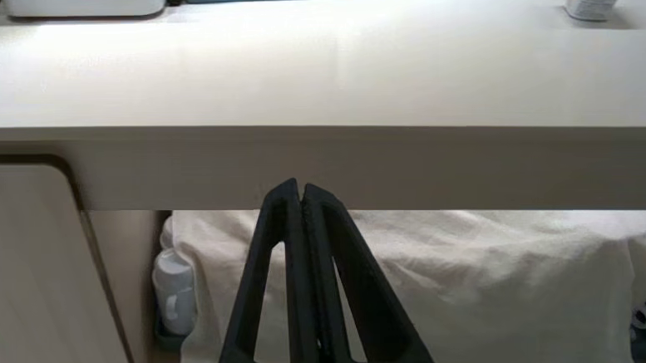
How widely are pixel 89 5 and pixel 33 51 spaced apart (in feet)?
0.307

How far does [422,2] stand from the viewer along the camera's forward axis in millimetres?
698

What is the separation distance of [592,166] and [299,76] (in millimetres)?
279

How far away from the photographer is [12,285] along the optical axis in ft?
1.840

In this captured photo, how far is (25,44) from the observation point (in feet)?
1.859

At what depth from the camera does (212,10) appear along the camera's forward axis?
652 millimetres

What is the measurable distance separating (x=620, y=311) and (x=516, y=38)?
17.48 inches

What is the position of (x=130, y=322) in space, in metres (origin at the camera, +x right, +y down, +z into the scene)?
(-0.257, 0.188, 0.682)

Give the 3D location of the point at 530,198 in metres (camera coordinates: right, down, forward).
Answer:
(0.194, 0.018, 0.542)

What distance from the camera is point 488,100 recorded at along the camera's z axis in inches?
20.41

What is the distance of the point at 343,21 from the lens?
0.644 meters

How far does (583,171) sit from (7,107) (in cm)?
52.8

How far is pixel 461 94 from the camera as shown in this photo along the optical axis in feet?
1.719

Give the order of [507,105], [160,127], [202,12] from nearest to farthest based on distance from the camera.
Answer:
[160,127] → [507,105] → [202,12]

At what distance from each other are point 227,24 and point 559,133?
365mm

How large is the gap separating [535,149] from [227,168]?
0.272 metres

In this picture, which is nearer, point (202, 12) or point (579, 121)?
point (579, 121)

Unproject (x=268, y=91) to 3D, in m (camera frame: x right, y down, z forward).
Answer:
(-0.052, -0.083, 0.509)

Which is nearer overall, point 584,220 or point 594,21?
point 594,21

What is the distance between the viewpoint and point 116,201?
0.510 metres

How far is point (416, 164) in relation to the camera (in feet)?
1.657

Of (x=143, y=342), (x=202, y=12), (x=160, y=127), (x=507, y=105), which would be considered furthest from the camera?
(x=143, y=342)

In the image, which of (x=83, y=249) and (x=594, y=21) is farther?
(x=594, y=21)
